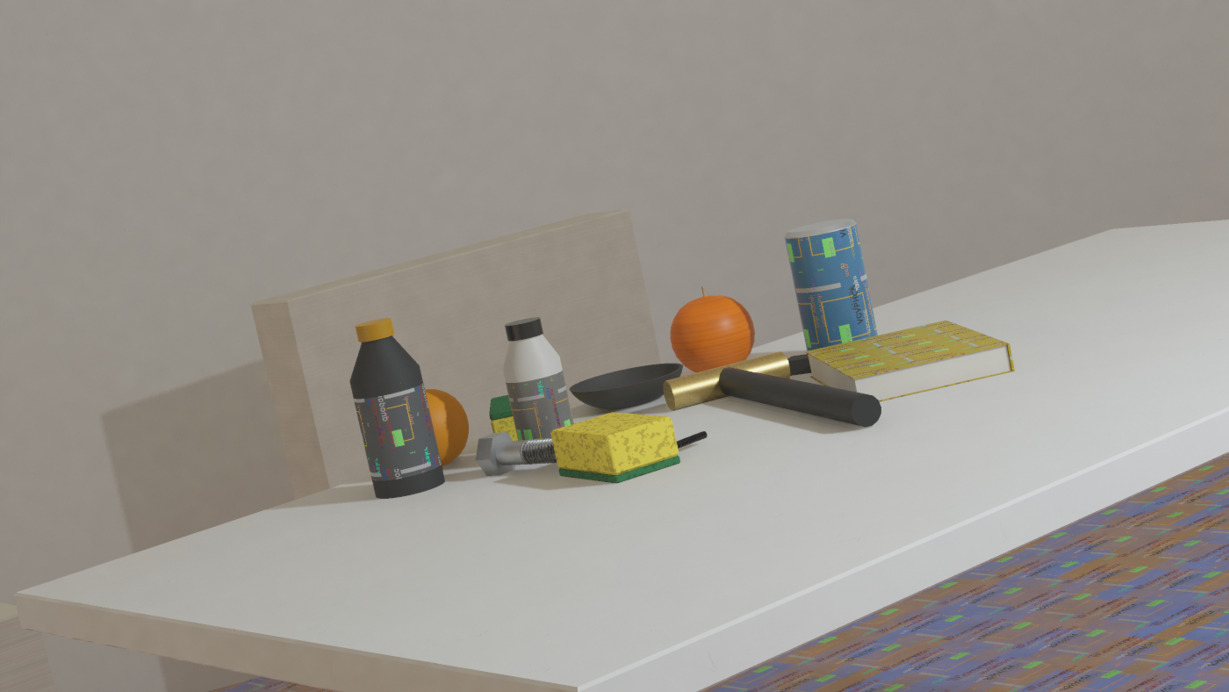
What is the direct line distance between the spot at pixel (739, 354) and the bolt at (512, 453)?
=> 0.35 meters.
Give me the range from the camera to the bottle at (393, 414).
=> 1.76 meters.
Checking: how far is the bowl at (626, 386) from the can at (830, 283)?
=> 0.21 meters.
Between the spot at pixel (795, 321) and the bowl at (626, 386), which is at greater depth?
=> The spot at pixel (795, 321).
